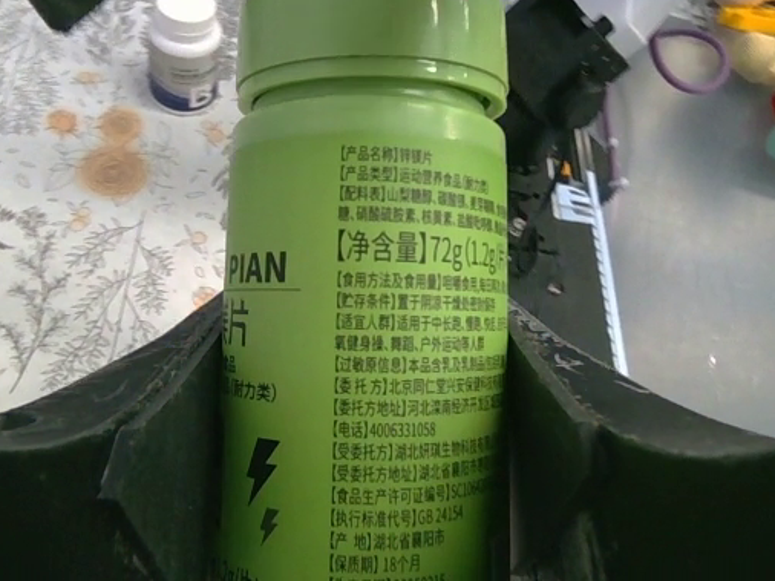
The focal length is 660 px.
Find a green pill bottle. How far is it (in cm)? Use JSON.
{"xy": [363, 336], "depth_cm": 9.3}
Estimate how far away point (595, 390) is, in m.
0.088
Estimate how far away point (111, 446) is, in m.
0.070
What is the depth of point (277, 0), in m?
0.104
